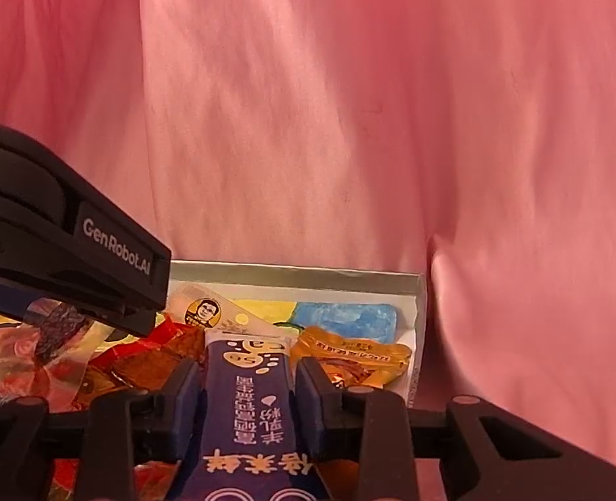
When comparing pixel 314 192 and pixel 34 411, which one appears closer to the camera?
pixel 34 411

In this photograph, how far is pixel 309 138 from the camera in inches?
10.85

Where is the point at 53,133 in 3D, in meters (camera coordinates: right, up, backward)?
(-0.242, 0.114, -0.410)

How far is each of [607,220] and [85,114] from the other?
0.419 m

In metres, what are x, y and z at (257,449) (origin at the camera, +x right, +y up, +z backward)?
(-0.011, -0.046, -0.105)

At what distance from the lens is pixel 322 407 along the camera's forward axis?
9.8 cm

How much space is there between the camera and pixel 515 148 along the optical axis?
0.285 meters

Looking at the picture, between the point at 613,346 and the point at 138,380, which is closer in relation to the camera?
the point at 138,380

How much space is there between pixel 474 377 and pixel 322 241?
0.450ft

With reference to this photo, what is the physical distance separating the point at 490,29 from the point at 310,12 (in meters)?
0.124

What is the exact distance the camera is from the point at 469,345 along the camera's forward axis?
21.0 centimetres

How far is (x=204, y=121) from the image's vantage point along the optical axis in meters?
0.291

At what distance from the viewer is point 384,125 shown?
0.272 m

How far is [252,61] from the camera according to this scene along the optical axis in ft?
0.880

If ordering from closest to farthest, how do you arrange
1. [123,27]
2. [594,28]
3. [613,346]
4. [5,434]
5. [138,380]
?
[5,434], [138,380], [613,346], [594,28], [123,27]

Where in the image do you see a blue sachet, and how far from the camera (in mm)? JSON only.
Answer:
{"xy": [250, 414], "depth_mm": 115}

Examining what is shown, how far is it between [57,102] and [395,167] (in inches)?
13.25

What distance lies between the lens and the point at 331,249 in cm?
29.6
